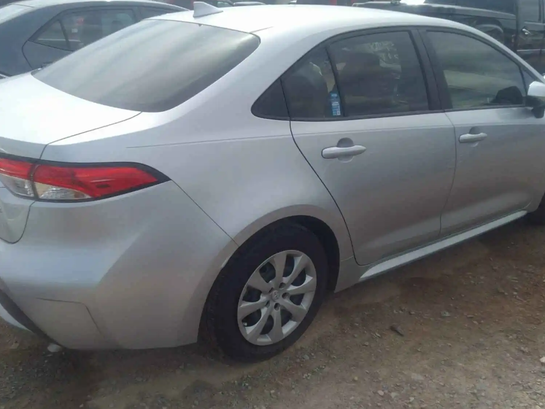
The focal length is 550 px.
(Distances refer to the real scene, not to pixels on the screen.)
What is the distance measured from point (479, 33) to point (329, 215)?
1.74 m

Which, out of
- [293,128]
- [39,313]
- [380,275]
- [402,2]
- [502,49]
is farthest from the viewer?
[402,2]

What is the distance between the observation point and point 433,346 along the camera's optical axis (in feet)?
9.62

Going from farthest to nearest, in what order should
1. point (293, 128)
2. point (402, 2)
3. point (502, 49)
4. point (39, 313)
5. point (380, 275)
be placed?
point (402, 2)
point (502, 49)
point (380, 275)
point (293, 128)
point (39, 313)

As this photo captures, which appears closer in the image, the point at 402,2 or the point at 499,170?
the point at 499,170

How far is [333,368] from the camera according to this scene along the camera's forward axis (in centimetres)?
272

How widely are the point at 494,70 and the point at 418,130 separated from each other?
3.41ft

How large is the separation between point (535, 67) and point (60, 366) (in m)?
9.21

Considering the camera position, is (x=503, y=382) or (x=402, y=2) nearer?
(x=503, y=382)

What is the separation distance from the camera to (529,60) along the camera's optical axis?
29.9 feet

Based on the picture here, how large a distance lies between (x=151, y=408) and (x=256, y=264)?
2.55 ft

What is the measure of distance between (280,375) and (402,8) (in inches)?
276

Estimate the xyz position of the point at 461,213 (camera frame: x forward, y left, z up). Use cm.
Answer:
(340, -115, -6)

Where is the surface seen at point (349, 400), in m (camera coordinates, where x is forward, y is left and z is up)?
(2.52, -0.35, -0.88)

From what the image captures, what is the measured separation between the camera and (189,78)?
239 centimetres

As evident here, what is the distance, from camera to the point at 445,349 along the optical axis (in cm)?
291

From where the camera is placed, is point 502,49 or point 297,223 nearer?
point 297,223

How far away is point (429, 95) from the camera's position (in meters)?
3.11

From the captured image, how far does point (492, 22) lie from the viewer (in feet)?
27.8

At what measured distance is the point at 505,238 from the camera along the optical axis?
4241 millimetres

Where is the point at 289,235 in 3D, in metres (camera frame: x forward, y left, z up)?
(2.50, -0.07, -0.14)

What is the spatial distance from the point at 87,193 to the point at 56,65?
136 cm

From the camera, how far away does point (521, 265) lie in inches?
151
